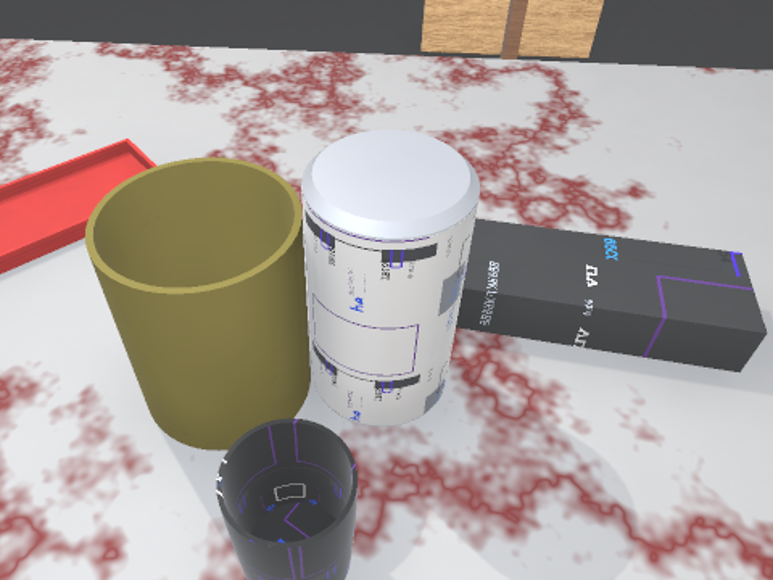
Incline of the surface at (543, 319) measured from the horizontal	90°
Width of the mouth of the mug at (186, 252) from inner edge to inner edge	7.7 cm
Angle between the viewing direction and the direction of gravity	45°
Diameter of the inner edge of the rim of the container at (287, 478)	4.4 cm
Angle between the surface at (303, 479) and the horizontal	88°
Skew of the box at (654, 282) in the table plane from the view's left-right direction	10°
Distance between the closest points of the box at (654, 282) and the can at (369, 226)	0.6 cm
